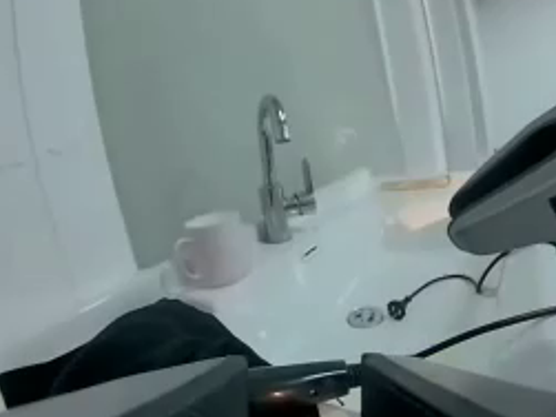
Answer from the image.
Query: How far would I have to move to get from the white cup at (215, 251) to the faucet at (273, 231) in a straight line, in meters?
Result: Close to 0.174 meters.
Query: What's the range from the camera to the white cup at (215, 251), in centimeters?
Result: The camera is 45.8 centimeters from the white cup at (215, 251).
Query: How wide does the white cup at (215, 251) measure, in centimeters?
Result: Best guess: 11.7 centimeters.
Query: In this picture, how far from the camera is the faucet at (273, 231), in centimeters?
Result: 61.7 centimeters or so.
